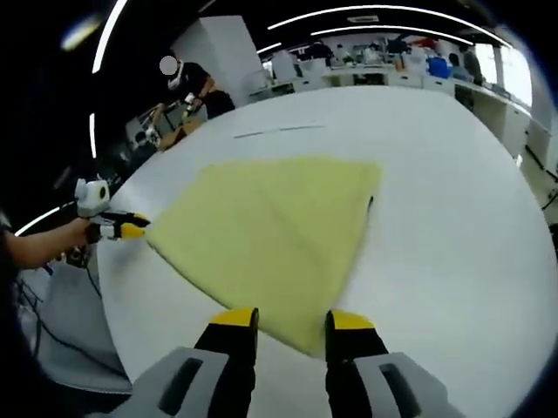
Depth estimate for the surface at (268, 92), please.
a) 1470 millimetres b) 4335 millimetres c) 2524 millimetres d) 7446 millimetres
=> c
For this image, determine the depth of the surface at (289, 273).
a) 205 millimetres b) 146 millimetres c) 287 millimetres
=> b
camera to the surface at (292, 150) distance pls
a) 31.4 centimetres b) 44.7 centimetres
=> a
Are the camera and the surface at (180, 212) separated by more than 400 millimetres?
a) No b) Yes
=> a
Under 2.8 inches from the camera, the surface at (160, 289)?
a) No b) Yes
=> a
